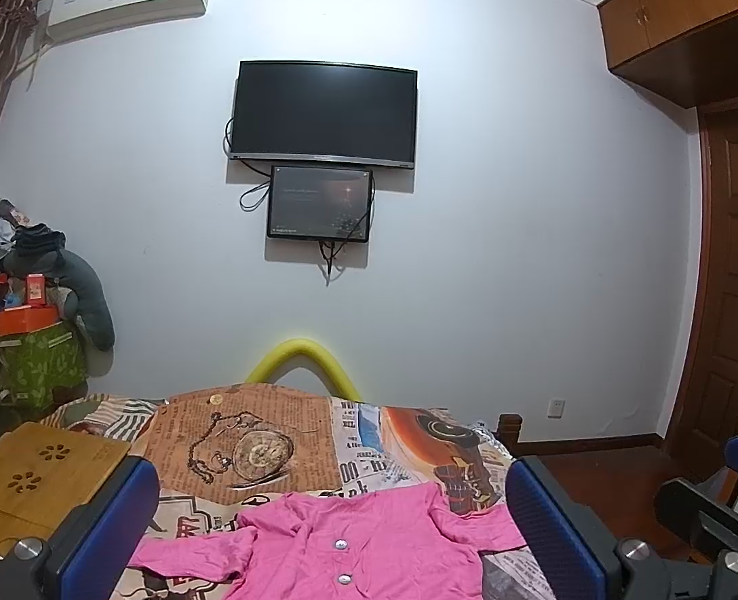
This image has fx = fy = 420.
Could you check if the smaller screen at 321,203 is closer to the camera than 0.73 m? Answer yes or no.
no
Where along the depth axis is point 587,185, counting from the camera?
About 1.78 m from the camera.
what is distance of the bed at 263,441 to the camera
Maybe 0.81 m.
Tell me if point 217,427 is nearer to the camera than 0.5 m. Answer yes or no.
no
